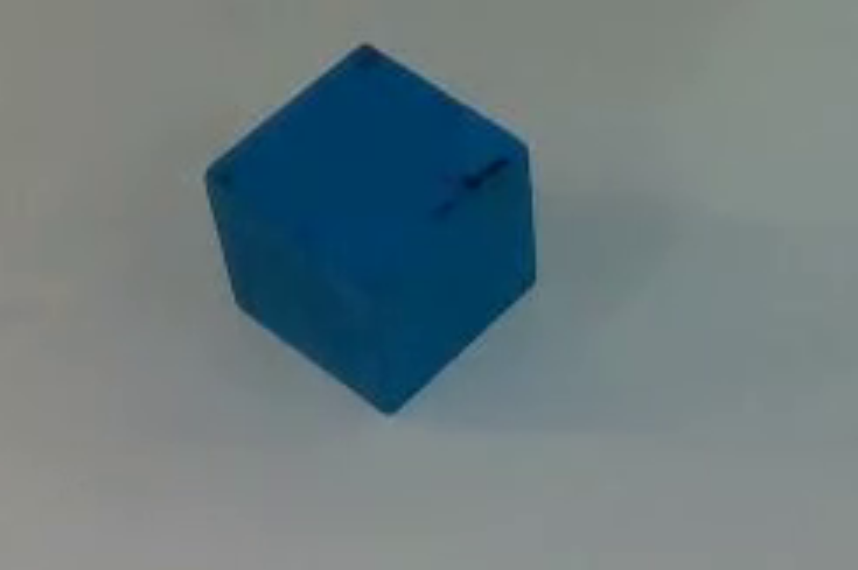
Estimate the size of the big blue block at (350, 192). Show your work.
Actual size ≈ 6.7 cm
Endpoints: (276, 113), (482, 332)
Size in pixels = √((482 − 276)² + (332 − 113)²) = 301 px
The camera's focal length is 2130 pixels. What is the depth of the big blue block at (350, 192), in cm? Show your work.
Distance = focal length × actual size / size in pixels = 2130 × 6.7 / 301 = 47.4 cm
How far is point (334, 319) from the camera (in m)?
0.449
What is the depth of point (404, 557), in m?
0.444
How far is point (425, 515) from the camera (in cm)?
45.1
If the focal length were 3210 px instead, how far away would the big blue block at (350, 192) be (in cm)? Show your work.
Distance = focal length × actual size / size in pixels = 3210 × 6.7 / 301 = 71.5 cm
